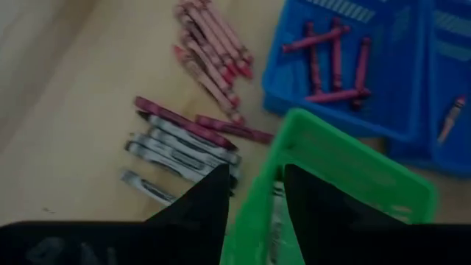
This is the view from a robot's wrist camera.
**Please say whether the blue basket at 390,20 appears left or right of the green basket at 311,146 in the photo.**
right

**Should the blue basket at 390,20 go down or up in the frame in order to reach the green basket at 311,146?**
down

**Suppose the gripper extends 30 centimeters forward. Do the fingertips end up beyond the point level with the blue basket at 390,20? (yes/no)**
yes

